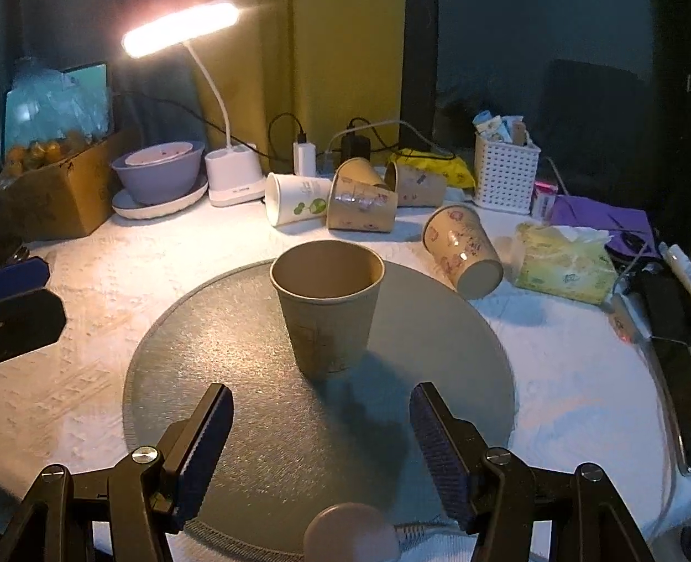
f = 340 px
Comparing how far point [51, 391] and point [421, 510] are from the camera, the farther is point [51, 391].
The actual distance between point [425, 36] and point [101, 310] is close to 0.649 meters.
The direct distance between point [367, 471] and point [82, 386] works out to 0.244 meters.
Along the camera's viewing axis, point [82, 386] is 0.218 meters out.
